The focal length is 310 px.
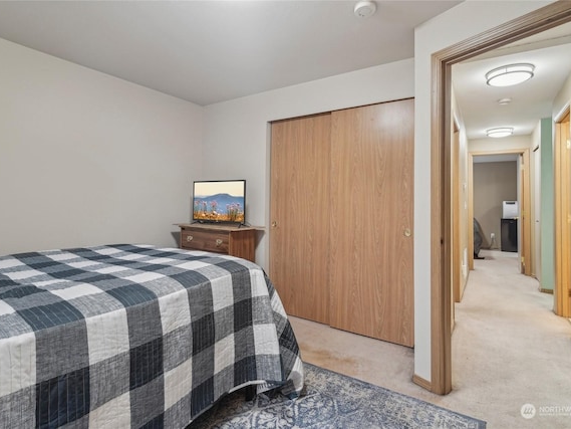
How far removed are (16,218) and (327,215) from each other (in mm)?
2533

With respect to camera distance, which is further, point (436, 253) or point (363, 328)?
point (363, 328)

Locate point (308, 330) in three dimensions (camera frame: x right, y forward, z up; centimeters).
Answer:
(21, 286, -106)

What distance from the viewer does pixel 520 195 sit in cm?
555

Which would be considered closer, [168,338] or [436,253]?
[168,338]

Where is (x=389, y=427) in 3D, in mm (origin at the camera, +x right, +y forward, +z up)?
(513, 1555, -1052)

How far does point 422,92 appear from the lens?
1.96m

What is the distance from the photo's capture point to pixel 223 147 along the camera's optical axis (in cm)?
362

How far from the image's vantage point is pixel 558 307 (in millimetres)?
3247

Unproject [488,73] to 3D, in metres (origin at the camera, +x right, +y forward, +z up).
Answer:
(1.85, 2.91, 1.28)

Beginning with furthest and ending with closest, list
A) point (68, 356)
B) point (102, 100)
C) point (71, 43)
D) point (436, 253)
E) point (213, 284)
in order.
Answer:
1. point (102, 100)
2. point (71, 43)
3. point (436, 253)
4. point (213, 284)
5. point (68, 356)

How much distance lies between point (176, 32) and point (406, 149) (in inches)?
76.1

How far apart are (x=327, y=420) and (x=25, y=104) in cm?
299

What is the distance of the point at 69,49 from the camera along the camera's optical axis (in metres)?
2.34

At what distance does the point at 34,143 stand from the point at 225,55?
165 cm

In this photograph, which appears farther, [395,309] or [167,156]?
[167,156]

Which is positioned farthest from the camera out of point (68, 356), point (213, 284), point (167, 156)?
point (167, 156)

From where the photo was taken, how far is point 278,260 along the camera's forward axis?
329 cm

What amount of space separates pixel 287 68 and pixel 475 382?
2.71 m

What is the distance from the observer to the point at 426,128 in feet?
6.36

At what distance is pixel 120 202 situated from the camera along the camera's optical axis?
2.95 meters

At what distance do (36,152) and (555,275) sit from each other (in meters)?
4.92

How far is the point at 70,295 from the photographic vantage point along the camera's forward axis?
1.12 metres
